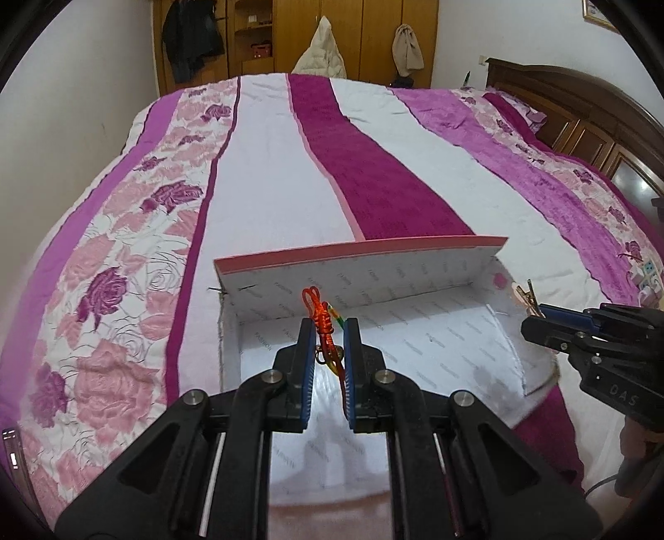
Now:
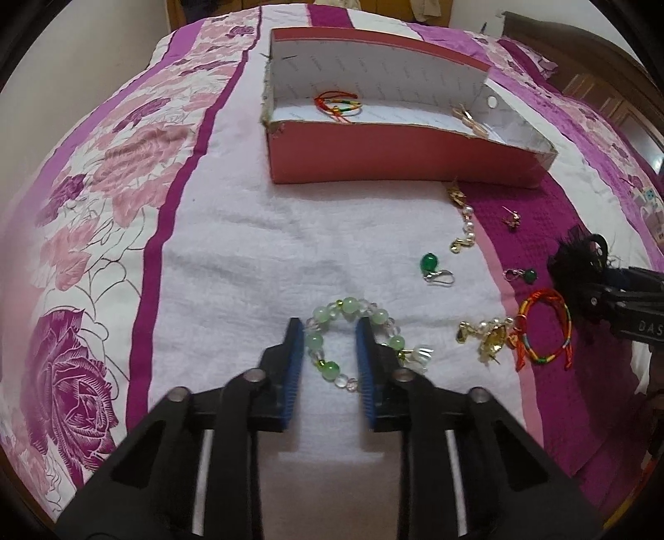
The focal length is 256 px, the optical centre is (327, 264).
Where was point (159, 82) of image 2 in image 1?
[122, 209]
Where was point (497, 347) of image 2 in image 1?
out of view
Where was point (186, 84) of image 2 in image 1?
[144, 246]
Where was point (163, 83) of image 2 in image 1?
[124, 216]
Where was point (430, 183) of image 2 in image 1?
hidden
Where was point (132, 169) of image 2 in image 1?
[112, 410]
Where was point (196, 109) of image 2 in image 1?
[155, 338]
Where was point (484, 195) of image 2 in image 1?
hidden
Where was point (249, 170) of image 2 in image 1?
hidden
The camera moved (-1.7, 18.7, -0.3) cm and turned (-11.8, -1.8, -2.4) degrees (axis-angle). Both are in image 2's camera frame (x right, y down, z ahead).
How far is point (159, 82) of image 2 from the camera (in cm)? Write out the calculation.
Same point in image 1: (122, 209)
Lens distortion: too large to triangulate
Estimated depth ≈ 33.2 cm
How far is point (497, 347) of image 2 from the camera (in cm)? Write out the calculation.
Same point in image 1: out of view, so can't triangulate
Estimated depth ≈ 10.7 cm
